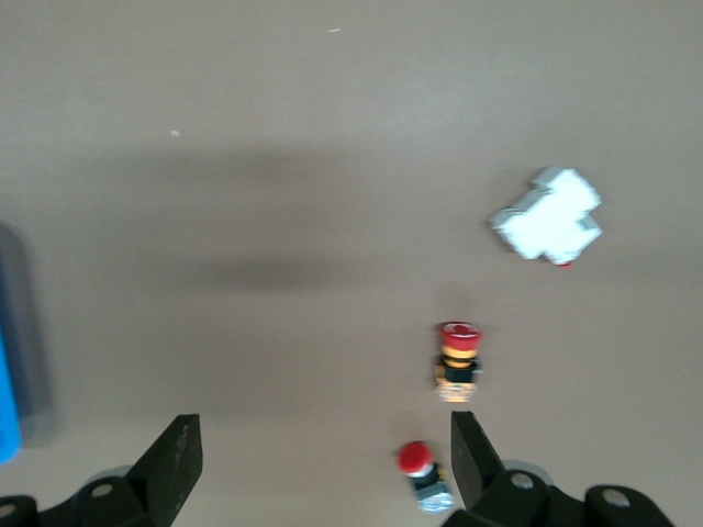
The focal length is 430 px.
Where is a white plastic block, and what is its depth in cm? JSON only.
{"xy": [550, 225], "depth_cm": 37.5}
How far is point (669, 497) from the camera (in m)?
0.502
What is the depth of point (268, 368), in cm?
45.1
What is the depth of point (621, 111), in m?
0.377
